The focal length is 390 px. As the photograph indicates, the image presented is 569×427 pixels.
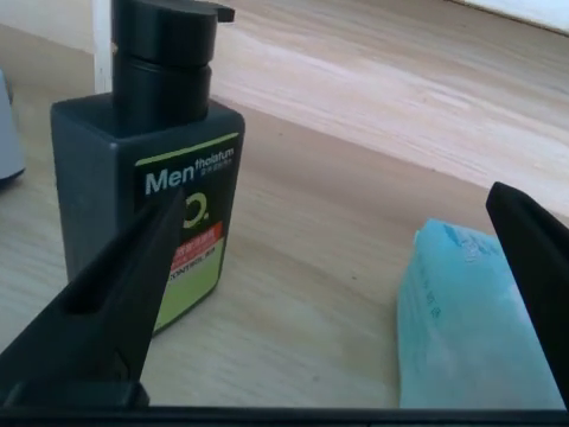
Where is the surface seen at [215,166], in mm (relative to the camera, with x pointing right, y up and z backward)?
(-27, 19, -158)

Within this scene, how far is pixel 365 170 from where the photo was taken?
36.8cm

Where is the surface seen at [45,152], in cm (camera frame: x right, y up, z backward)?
(-17.5, 4.5, -29.5)

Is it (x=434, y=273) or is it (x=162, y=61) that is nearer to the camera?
(x=162, y=61)

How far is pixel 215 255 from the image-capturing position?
192 mm

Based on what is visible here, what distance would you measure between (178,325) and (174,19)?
0.471 feet

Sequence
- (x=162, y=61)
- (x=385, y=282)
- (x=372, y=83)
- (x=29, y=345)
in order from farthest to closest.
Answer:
1. (x=372, y=83)
2. (x=385, y=282)
3. (x=162, y=61)
4. (x=29, y=345)

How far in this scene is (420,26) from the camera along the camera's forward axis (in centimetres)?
35.1

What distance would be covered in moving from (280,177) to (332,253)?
0.318 feet

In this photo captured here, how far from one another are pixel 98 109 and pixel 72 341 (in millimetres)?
89

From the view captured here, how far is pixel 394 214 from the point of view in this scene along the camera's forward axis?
12.48 inches

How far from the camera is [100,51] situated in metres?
0.373

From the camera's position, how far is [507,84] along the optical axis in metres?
0.348

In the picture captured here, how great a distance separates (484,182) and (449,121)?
78 mm

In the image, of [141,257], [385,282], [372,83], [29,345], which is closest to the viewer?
[29,345]

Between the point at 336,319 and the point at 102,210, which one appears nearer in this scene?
the point at 102,210

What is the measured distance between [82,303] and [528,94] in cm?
40.1

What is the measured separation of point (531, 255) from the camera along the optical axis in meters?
0.094

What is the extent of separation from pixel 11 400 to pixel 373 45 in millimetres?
391

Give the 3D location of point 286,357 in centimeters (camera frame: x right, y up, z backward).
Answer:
(0.1, -7.3, -19.5)

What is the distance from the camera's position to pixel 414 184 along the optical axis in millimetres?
365

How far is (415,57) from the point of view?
1.199 feet
